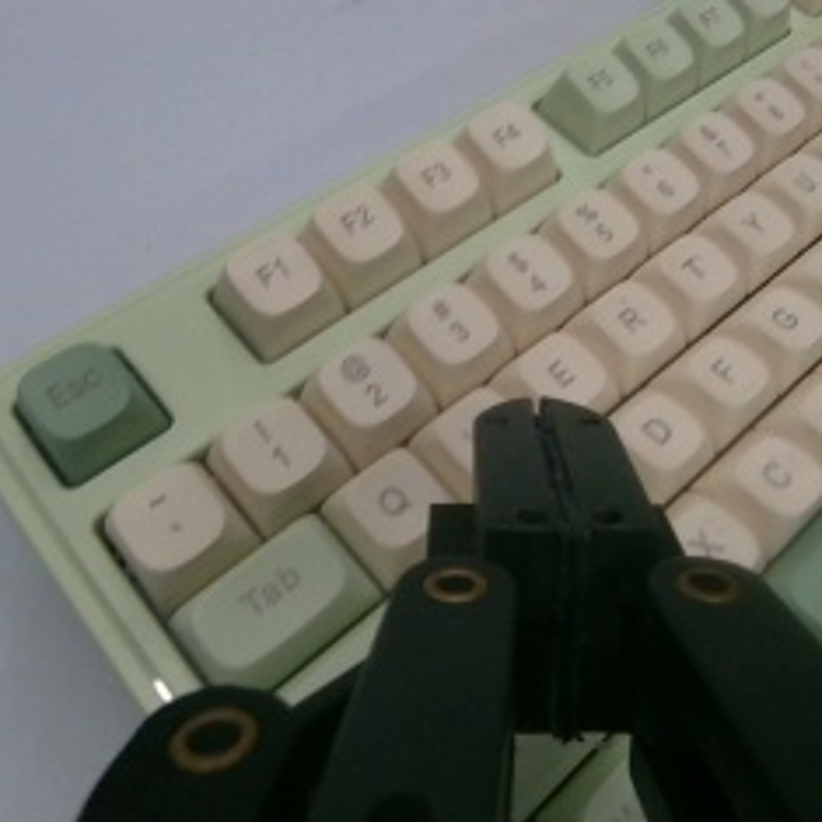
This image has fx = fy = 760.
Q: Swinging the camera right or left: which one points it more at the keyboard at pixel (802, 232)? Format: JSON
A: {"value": "right"}
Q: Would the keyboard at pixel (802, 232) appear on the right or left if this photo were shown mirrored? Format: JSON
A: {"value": "left"}
